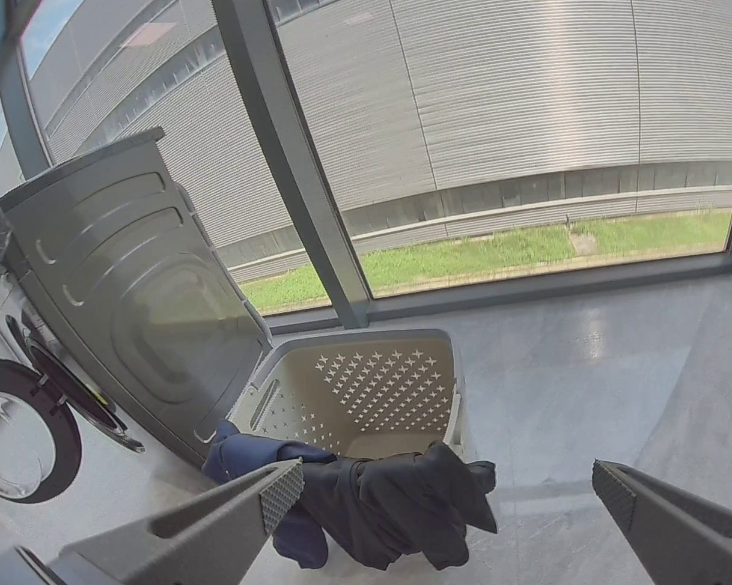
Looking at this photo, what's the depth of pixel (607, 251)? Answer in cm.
Roughly 85.5 cm
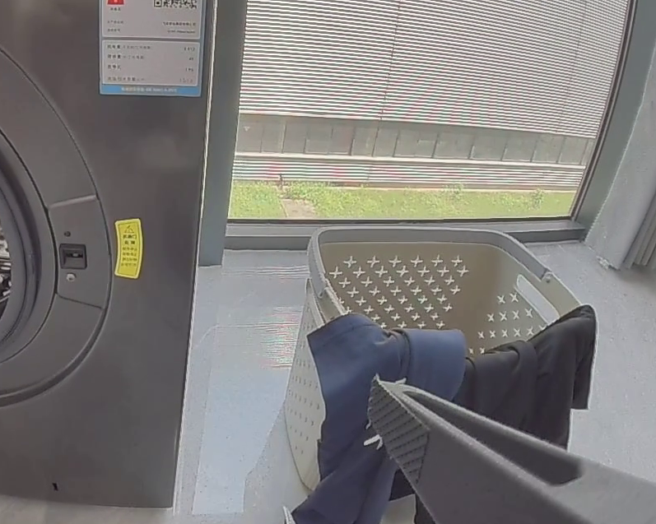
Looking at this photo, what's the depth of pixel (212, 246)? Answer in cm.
Roughly 106.2 cm
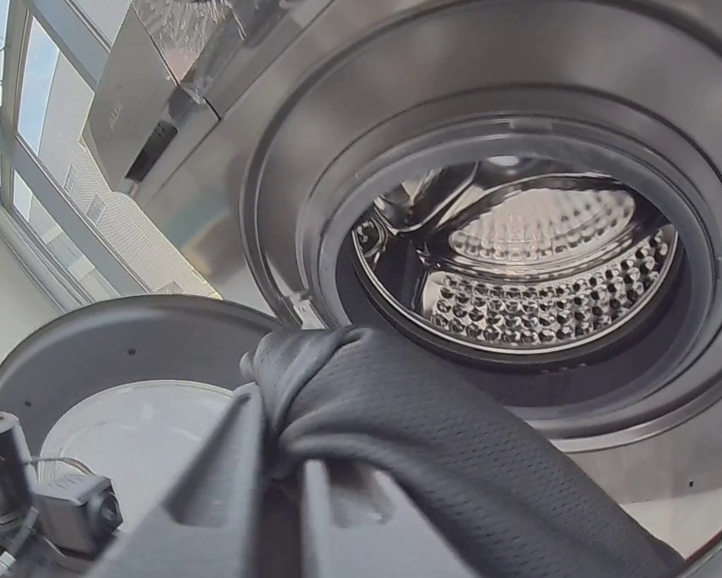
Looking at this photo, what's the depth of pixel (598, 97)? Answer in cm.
Roughly 15.7 cm
